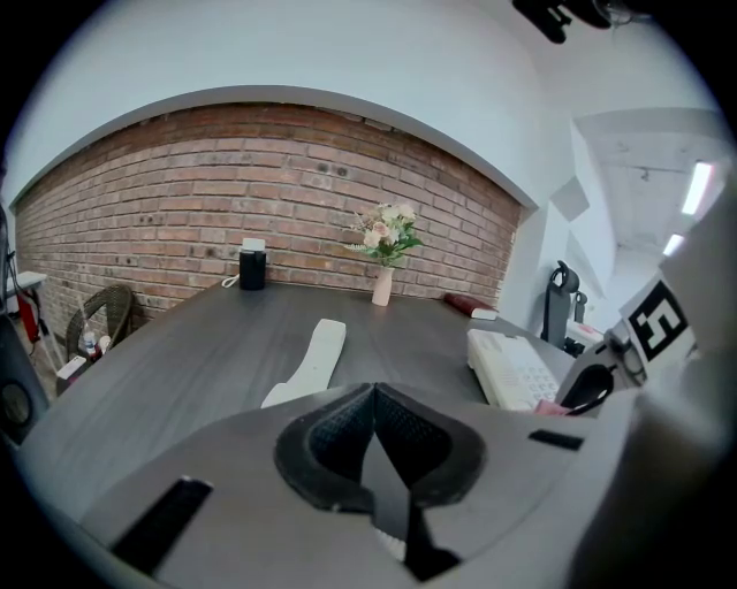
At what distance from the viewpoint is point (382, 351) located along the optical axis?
31.8 cm

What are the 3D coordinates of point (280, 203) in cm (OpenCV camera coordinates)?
(-32.0, -33.0, 52.8)

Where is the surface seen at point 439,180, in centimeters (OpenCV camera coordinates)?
(30.2, -51.4, 65.0)

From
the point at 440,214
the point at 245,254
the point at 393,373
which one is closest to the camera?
the point at 393,373

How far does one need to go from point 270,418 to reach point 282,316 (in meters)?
0.343

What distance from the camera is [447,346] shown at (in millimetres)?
375

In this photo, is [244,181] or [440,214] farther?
[440,214]

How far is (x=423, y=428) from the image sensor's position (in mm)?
64

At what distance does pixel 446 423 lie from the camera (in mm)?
58

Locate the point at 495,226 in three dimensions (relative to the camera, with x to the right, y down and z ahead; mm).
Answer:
(697, -392, 804)

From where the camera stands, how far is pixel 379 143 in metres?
0.543

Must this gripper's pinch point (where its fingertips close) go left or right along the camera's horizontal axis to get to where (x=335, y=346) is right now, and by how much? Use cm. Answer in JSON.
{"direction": "left", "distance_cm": 6.1}

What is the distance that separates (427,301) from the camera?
746 millimetres

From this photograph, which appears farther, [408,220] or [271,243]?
[271,243]

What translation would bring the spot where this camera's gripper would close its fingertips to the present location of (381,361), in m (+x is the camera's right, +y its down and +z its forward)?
(0.011, 0.060, 0.175)

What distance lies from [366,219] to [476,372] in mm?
458

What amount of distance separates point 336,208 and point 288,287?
335 mm

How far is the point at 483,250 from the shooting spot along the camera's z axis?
0.826m

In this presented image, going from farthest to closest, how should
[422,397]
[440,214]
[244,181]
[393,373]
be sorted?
[440,214] → [244,181] → [393,373] → [422,397]

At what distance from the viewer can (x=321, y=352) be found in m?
0.241

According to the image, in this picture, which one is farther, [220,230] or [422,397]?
[220,230]

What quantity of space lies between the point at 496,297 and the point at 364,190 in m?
0.997

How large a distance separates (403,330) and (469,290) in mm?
656

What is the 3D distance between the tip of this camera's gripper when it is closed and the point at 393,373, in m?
0.168

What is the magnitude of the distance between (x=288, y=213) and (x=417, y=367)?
622mm

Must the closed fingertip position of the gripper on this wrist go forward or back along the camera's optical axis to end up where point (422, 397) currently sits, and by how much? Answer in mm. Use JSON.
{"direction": "back", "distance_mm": 26}

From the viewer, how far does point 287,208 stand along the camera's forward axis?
541 millimetres
